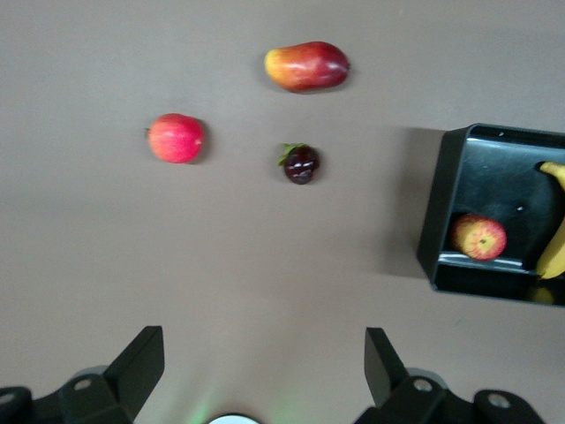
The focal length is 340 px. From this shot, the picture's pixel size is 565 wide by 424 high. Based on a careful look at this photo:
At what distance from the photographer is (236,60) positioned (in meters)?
0.533

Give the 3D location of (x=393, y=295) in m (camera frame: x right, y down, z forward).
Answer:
(0.194, 0.143, 0.615)

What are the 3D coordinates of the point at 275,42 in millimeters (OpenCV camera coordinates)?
(-15, -266, 523)

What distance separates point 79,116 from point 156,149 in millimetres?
175

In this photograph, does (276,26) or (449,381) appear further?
(449,381)

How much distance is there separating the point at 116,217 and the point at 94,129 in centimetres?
15.4

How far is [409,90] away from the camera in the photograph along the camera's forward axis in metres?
0.530

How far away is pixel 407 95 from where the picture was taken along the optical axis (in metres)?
0.532

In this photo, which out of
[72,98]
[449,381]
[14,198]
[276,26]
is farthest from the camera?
[449,381]

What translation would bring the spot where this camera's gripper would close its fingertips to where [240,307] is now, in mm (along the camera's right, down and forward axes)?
(-73, 109, 473)

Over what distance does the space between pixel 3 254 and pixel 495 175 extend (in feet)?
2.906

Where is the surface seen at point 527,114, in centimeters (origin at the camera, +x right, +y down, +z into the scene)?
(37.8, -15.8, 52.9)

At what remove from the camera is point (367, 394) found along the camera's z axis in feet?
2.194

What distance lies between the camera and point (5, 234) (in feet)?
2.054

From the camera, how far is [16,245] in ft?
2.067

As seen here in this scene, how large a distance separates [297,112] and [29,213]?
513 millimetres

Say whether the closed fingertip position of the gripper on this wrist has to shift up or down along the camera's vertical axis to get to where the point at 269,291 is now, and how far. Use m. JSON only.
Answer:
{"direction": "down", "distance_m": 0.077}

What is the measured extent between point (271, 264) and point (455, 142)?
35.2cm

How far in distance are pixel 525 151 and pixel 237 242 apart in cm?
49.5

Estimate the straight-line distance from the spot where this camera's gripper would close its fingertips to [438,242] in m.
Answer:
0.402

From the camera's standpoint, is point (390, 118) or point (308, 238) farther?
point (308, 238)

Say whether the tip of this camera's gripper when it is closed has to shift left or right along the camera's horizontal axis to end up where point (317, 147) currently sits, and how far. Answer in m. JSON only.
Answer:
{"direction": "right", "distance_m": 0.063}

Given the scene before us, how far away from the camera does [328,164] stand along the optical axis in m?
0.565

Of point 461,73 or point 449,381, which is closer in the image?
point 461,73

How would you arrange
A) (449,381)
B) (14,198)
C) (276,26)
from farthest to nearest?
(449,381) > (14,198) > (276,26)

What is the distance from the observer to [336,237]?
594mm

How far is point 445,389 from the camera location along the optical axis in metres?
0.107
